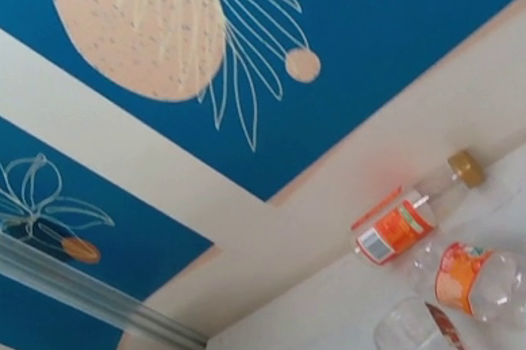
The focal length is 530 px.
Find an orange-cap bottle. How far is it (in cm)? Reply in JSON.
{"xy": [491, 285], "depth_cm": 40.8}
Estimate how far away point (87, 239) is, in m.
0.785
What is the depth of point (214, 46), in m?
0.510
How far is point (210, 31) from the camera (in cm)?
49.8
